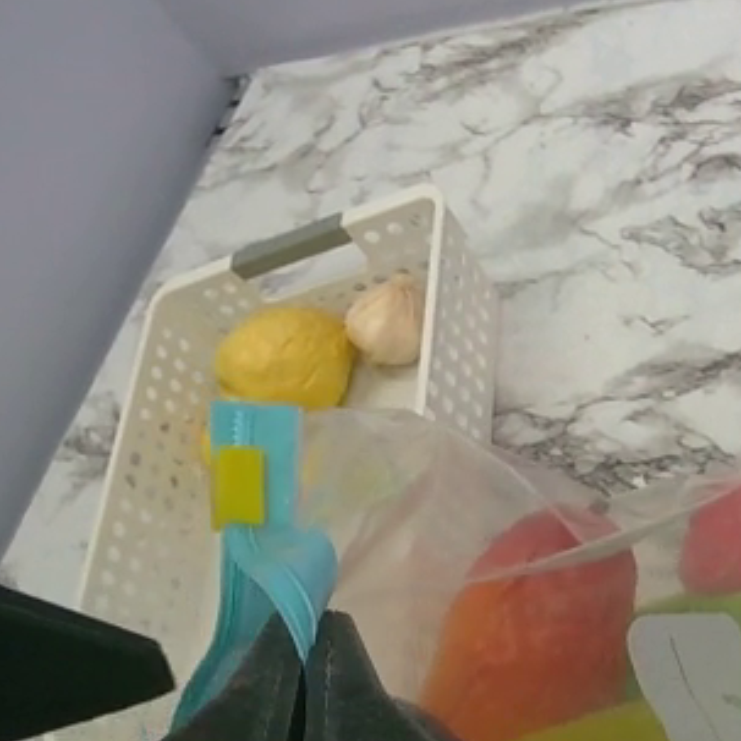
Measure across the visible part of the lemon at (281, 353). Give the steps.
Physical size ~ 7.5 cm
Endpoints: (220, 346), (351, 362)
Size in the image = sqrt((351 - 220)**2 + (362 - 346)**2) = 132 px
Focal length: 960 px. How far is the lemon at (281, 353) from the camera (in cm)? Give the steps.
Distance from the camera = focal length * physical size / size in the image = 960 * 7.5 / 132 = 54.5 cm
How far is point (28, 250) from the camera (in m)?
0.751
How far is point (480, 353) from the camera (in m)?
0.506
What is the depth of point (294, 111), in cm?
74.7
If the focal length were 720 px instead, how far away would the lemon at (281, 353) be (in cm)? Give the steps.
Distance from the camera = focal length * physical size / size in the image = 720 * 7.5 / 132 = 40.9 cm
